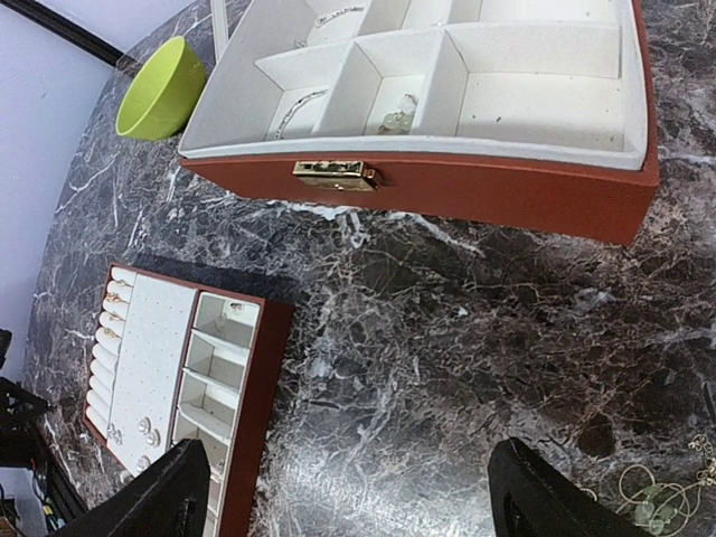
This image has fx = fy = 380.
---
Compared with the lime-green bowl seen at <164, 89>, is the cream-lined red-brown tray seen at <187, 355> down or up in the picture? down
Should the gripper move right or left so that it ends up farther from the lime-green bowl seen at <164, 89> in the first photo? right
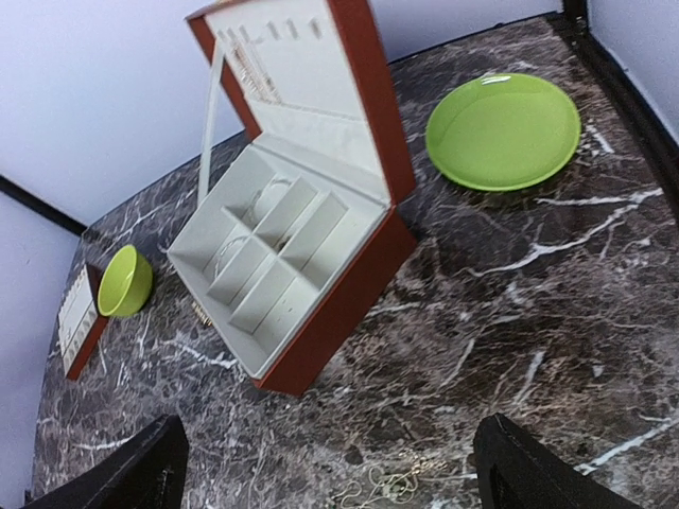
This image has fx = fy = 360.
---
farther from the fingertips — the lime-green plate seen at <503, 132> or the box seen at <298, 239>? the lime-green plate
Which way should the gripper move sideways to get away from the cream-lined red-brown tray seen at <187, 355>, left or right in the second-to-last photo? right
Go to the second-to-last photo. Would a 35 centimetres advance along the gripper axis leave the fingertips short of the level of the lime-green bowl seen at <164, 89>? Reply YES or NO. NO
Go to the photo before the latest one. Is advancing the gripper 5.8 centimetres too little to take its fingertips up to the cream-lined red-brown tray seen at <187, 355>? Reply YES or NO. YES
